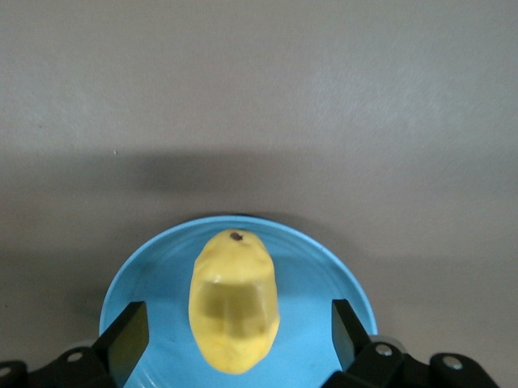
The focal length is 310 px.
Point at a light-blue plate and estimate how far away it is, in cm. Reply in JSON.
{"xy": [312, 278], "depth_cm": 21.7}
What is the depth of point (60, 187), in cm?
22.7
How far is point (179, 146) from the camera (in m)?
0.21
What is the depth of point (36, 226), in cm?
23.3
